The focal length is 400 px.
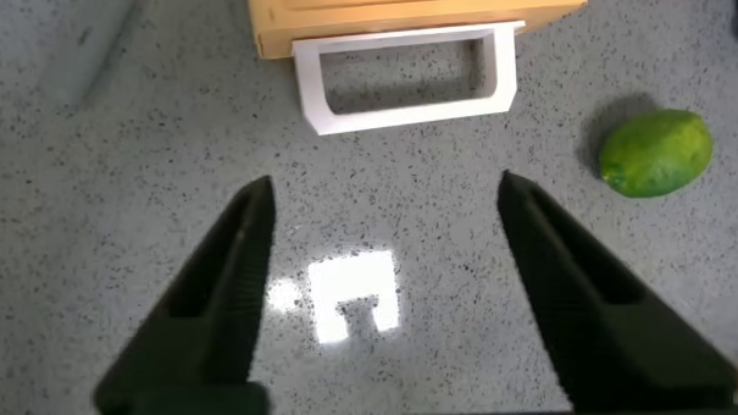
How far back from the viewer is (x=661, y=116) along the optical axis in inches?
11.91

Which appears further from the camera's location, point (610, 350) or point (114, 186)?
point (114, 186)

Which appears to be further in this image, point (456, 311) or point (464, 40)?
point (456, 311)

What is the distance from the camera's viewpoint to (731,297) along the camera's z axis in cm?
40.2

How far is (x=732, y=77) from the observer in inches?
14.20

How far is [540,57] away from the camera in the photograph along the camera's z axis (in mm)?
316

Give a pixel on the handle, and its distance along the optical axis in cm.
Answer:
(406, 76), 29.4 cm

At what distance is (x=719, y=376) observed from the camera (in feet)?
0.202

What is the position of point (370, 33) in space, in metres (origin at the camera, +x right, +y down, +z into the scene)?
(0.001, -0.101, 0.228)

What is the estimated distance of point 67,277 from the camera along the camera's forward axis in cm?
26.3

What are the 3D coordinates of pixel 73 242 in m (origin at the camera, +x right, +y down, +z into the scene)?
(-0.202, 0.024, 0.261)

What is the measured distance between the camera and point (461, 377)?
0.347 metres

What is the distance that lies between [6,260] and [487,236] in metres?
0.350

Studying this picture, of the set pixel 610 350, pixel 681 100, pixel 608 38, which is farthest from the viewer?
pixel 681 100

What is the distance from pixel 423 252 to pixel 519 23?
0.175 meters

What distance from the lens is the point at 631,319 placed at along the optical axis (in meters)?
0.072

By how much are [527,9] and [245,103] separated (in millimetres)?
188

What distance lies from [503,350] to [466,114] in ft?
0.704
